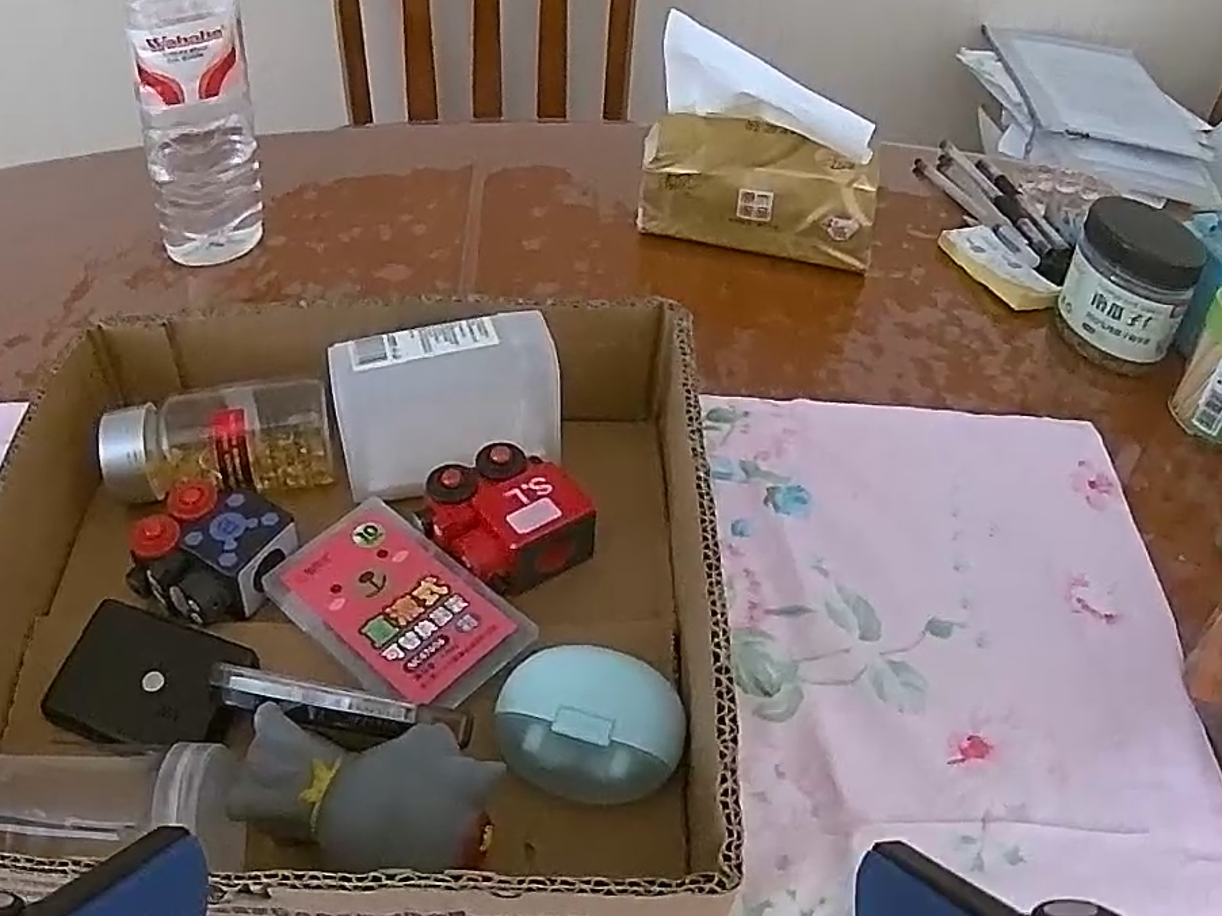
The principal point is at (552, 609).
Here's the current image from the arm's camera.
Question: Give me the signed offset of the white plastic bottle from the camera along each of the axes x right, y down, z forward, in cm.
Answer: [-3.4, -7.7, 36.0]

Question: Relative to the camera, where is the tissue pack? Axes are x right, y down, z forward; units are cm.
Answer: [12.2, -22.0, 50.8]

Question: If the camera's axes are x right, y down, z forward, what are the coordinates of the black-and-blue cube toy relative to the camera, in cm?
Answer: [-11.1, -1.9, 34.2]

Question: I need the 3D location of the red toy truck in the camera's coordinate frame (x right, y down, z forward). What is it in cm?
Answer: [-0.5, -3.0, 35.1]

